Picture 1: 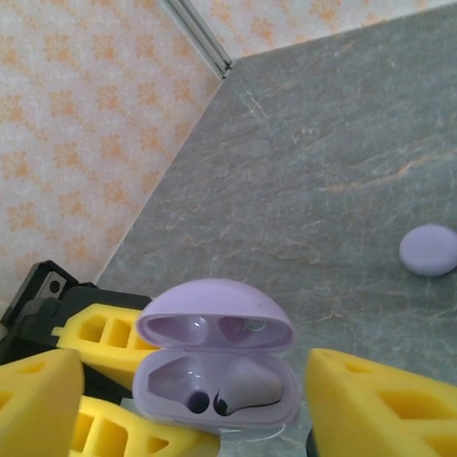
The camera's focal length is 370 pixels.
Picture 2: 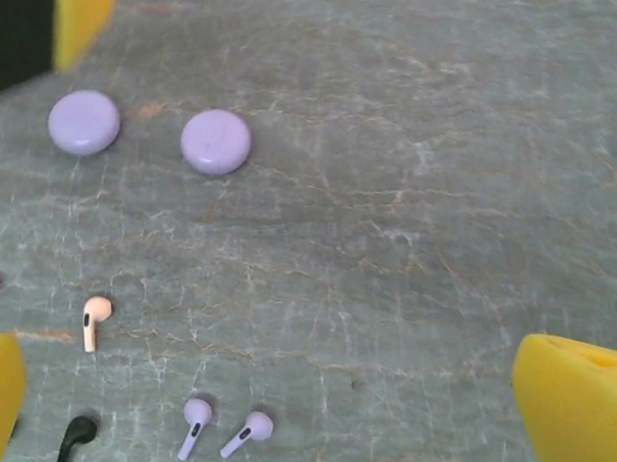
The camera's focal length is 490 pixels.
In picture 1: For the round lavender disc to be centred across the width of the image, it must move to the left.
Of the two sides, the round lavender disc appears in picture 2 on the left.
